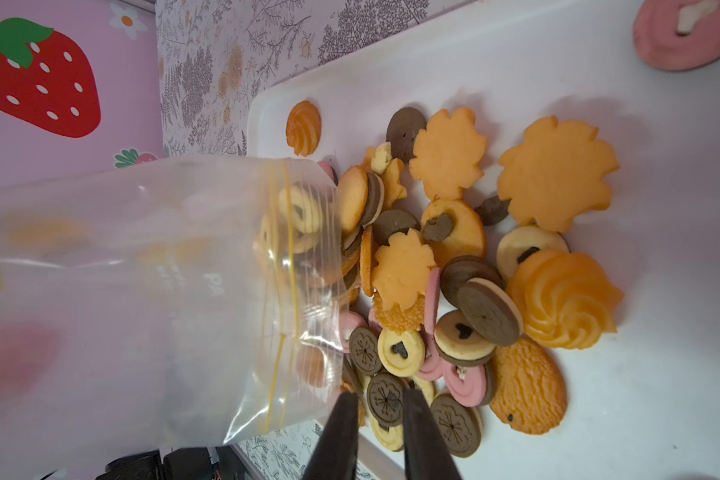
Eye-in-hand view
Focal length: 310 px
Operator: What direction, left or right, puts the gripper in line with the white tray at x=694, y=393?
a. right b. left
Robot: a
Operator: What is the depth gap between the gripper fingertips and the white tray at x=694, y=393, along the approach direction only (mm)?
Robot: 14 millimeters
